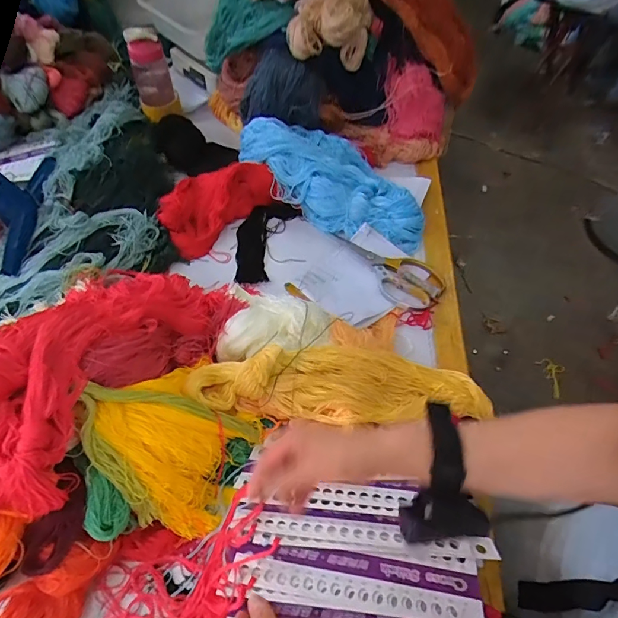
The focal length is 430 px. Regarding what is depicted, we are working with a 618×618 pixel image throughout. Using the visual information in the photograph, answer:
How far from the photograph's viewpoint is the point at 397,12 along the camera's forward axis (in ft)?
3.112

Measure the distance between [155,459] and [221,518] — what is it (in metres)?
0.115

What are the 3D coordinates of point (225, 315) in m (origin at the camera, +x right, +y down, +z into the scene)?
(-0.121, 0.012, 0.605)

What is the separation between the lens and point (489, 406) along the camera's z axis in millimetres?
574

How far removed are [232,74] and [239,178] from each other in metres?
0.315

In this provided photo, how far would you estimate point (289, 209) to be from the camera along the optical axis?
2.697 ft

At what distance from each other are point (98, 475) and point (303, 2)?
2.937 feet

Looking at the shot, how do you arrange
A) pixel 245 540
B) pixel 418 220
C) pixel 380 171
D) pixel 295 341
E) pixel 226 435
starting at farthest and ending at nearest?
pixel 380 171 > pixel 418 220 > pixel 295 341 > pixel 226 435 > pixel 245 540

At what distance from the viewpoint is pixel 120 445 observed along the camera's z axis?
440mm

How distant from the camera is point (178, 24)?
3.557 feet

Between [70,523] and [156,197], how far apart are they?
575 millimetres

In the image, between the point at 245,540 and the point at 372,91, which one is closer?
the point at 245,540

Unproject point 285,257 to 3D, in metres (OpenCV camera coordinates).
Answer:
(-0.043, -0.090, 0.772)

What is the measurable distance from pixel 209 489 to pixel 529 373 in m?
1.261

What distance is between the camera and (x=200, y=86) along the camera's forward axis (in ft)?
3.743

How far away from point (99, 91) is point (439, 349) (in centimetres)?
94.8

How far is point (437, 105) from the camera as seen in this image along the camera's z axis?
0.980 metres

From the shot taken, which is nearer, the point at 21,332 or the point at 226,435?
the point at 21,332

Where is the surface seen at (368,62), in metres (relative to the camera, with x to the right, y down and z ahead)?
(0.118, -0.500, 0.932)

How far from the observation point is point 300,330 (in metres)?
0.573

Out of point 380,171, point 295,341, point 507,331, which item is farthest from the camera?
point 507,331

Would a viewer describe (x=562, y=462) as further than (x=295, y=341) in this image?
No

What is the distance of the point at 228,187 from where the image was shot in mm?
781
